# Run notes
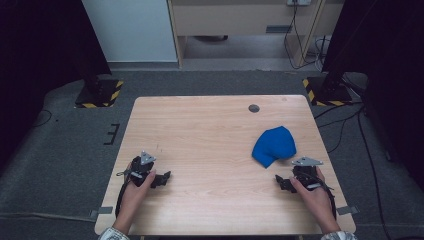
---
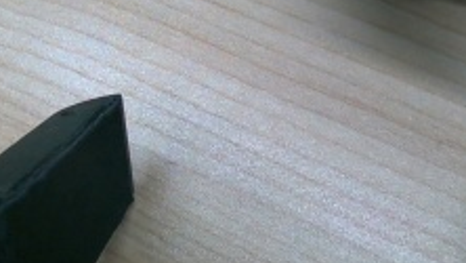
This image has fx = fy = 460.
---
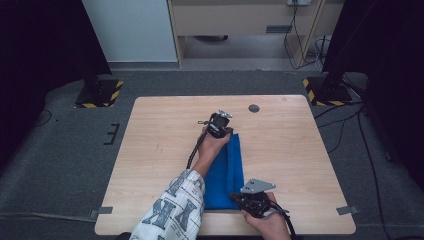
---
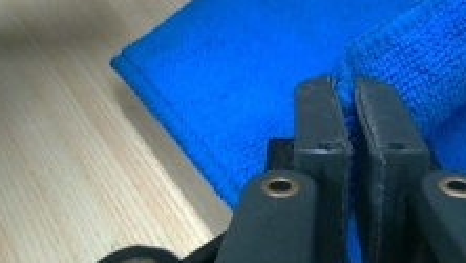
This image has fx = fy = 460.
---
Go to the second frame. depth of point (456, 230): 12.2 cm.
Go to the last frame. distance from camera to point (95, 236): 16.5 cm.
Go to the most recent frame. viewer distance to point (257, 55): 17.2 cm.
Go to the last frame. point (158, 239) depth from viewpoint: 15.8 cm.
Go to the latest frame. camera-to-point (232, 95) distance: 16.5 cm.
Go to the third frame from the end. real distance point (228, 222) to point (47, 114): 6.8 cm.
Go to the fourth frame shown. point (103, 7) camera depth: 21.9 cm.
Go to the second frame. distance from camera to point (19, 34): 16.5 cm.
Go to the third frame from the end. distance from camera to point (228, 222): 13.4 cm.
